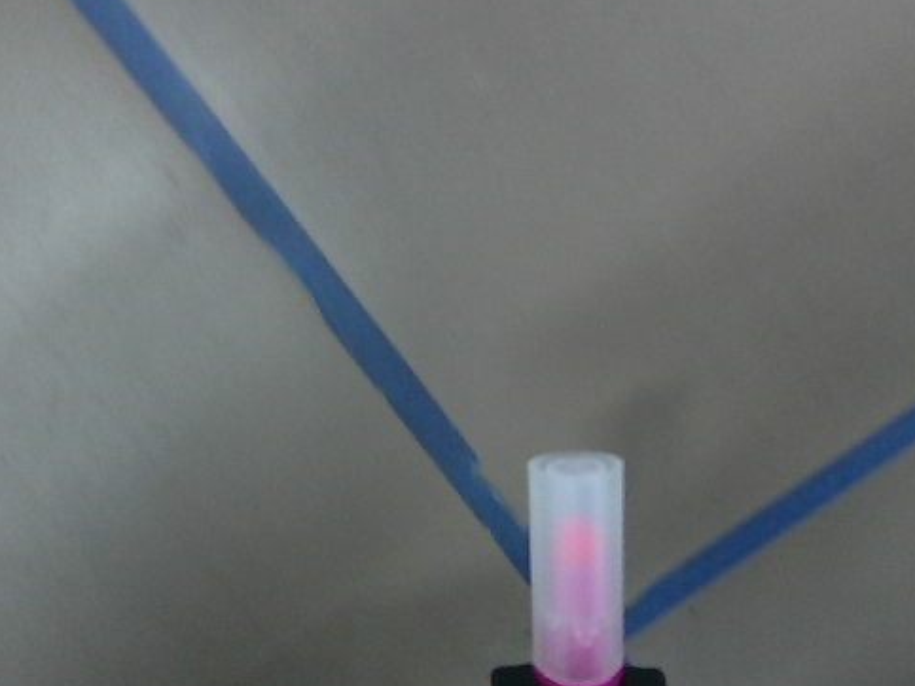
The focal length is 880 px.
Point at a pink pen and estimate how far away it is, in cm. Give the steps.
Pixel: (573, 487)
Edge pixels: (533, 655), (622, 655)
Size in pixels = 622 - 533 = 89 px
True size ≈ 1.5 cm
Depth = focal length · true size / size in pixels = 880 · 1.5 / 89 = 14.8 cm
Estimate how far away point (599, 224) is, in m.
0.226
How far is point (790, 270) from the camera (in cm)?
23.2
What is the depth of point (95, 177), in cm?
21.3
